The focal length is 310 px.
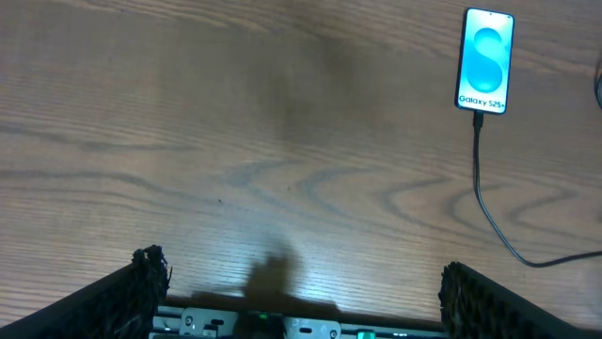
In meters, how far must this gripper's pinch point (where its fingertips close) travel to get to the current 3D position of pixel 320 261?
0.333

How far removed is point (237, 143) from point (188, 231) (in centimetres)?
13.5

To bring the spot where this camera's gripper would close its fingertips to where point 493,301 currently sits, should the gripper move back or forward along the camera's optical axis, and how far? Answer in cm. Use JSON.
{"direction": "back", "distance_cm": 2.1}

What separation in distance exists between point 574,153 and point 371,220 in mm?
325

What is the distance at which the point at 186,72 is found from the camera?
42.9 centimetres

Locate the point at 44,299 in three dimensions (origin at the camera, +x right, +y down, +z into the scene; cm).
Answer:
(-33.3, 16.8, 39.0)

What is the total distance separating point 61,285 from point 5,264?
76 millimetres

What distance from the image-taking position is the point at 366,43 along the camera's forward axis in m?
0.448

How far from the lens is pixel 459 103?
442 millimetres

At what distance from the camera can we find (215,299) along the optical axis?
0.403 m

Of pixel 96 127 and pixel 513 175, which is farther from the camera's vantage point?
pixel 513 175

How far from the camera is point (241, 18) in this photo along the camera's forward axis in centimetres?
44.1

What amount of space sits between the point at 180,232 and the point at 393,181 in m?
0.301

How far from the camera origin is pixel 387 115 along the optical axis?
439 millimetres

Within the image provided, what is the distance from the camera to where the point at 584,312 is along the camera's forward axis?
0.428 meters

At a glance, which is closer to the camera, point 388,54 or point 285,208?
point 285,208

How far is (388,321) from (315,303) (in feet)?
0.335

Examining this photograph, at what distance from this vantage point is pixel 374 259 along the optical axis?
41.9cm

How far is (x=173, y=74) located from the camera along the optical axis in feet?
1.402

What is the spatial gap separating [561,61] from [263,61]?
1.485 ft

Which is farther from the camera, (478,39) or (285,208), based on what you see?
(478,39)

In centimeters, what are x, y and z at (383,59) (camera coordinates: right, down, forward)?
(11.8, -16.0, 44.7)

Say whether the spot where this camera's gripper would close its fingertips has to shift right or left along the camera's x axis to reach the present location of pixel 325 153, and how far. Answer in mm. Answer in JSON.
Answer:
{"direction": "right", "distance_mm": 33}

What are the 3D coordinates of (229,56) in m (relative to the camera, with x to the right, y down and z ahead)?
(-0.104, -0.160, 0.434)

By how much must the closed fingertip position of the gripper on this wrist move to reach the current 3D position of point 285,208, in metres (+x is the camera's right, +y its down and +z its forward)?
(-0.023, 0.020, 0.323)
